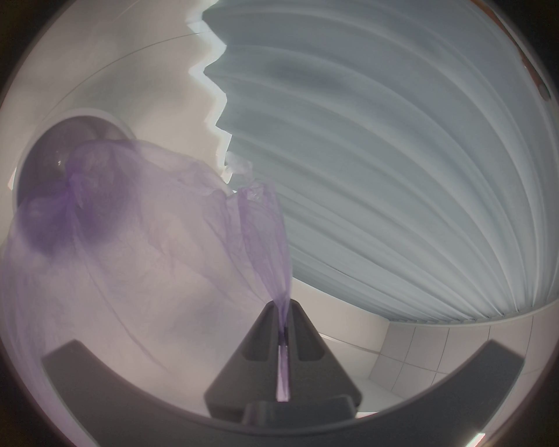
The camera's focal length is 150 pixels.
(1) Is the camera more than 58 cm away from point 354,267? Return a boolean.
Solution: True
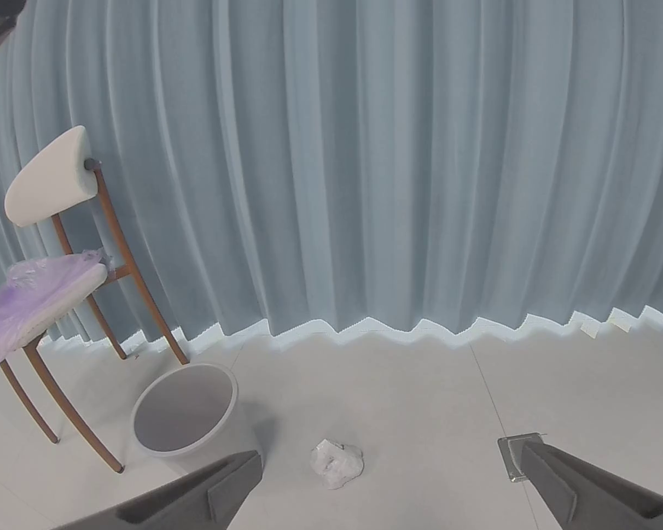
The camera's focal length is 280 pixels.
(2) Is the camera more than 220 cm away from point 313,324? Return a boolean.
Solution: False
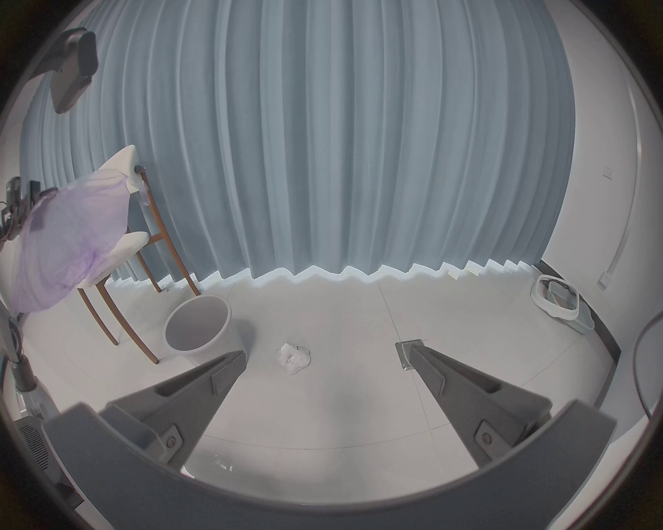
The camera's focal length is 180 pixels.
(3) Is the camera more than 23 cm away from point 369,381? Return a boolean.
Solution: True
